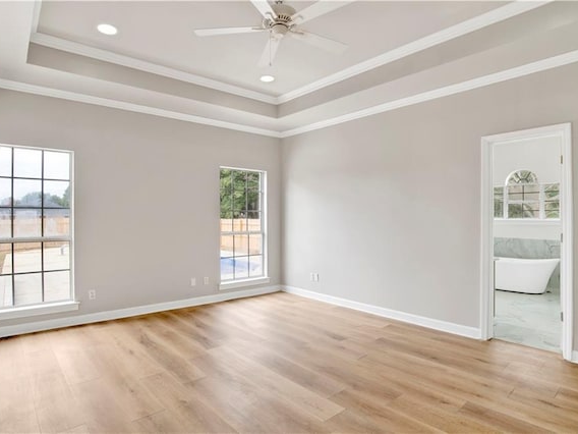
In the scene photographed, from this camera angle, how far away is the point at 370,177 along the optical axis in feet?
15.9

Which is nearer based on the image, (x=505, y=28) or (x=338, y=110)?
(x=505, y=28)

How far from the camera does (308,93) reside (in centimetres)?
481

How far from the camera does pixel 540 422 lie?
7.55 feet

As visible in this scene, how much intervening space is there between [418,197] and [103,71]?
3.93 meters

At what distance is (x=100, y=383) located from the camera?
2.70 meters

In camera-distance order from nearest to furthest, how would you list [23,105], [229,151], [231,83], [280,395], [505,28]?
[280,395]
[505,28]
[23,105]
[231,83]
[229,151]

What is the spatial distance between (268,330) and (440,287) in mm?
2085

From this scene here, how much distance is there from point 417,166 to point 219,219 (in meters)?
2.98

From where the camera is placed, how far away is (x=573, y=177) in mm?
3242

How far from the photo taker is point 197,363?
3.11 meters

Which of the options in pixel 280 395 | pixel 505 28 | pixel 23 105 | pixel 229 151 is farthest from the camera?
pixel 229 151

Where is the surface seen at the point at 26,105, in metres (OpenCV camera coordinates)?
(-2.98, -1.27, 3.84)

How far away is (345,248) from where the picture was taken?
518cm

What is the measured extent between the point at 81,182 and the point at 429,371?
14.2ft

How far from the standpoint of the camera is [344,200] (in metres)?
5.19

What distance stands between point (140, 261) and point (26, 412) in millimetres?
2467

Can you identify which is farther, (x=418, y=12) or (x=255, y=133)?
(x=255, y=133)

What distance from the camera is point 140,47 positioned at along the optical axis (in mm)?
3608

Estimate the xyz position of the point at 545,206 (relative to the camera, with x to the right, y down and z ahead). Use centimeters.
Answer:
(501, -21, 694)

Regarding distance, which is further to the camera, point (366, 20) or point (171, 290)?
point (171, 290)

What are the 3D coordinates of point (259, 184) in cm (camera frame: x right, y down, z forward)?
(-52, -57, 610)

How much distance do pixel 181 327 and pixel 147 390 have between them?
1524mm
